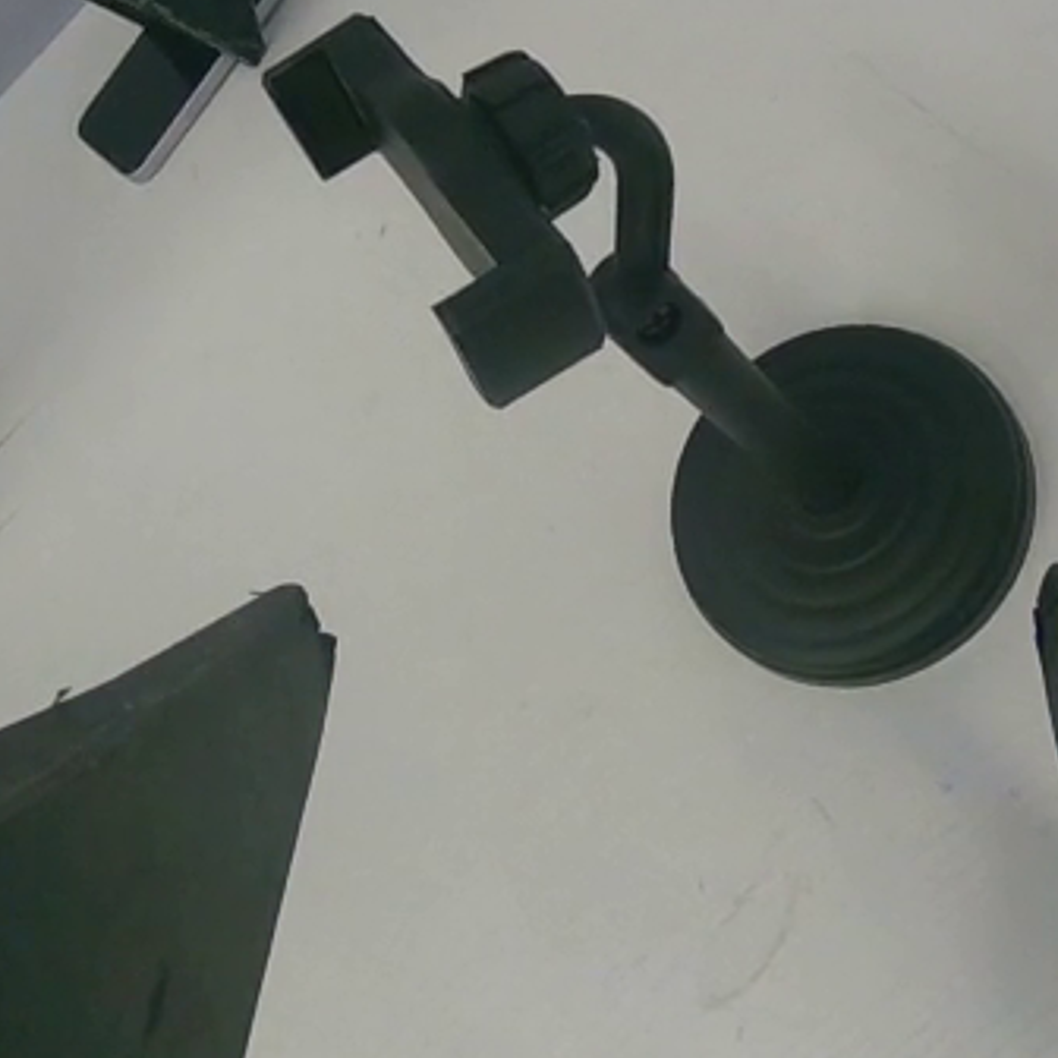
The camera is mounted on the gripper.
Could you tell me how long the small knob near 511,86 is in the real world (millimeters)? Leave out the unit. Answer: 27
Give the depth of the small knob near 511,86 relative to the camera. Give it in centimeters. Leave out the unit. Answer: 20.2
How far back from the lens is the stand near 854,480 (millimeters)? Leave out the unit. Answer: 362
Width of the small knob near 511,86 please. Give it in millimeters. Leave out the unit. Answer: 13
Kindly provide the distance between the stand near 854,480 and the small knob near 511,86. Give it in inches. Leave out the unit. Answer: 7.5
